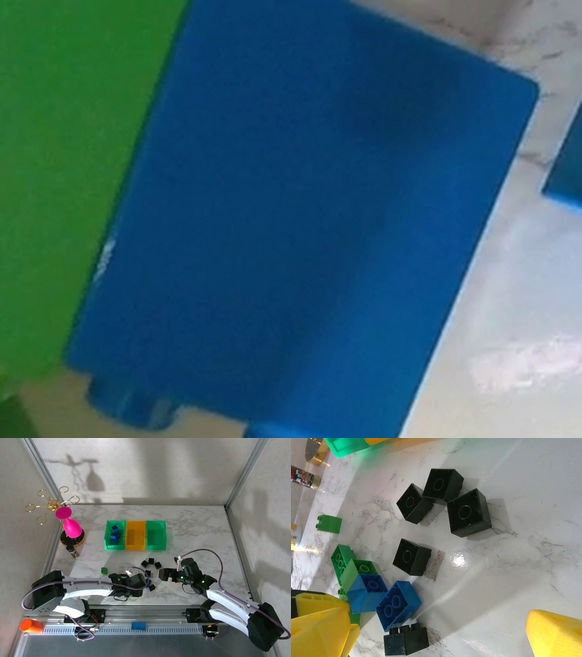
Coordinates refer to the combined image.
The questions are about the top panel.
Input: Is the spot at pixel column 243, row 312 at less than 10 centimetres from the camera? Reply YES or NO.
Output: YES
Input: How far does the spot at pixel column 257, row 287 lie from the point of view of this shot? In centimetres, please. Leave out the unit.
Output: 7.8
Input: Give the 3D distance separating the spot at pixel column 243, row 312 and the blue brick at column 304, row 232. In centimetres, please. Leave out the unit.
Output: 0.9
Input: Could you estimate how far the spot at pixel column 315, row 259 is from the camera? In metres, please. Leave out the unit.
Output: 0.079
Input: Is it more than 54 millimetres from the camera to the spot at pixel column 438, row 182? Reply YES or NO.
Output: YES
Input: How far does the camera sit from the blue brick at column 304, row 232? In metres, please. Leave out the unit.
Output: 0.078
